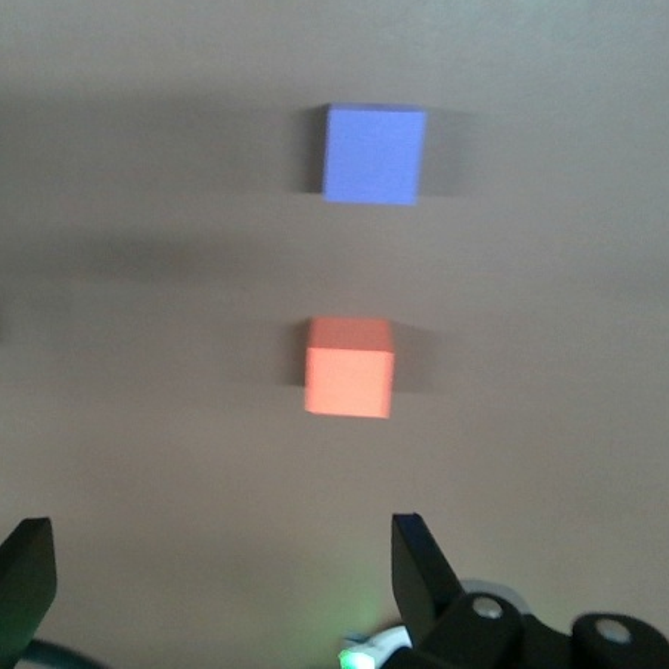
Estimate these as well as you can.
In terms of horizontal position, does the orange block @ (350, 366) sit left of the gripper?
no
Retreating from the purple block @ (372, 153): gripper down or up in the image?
down
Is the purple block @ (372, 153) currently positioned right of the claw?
yes
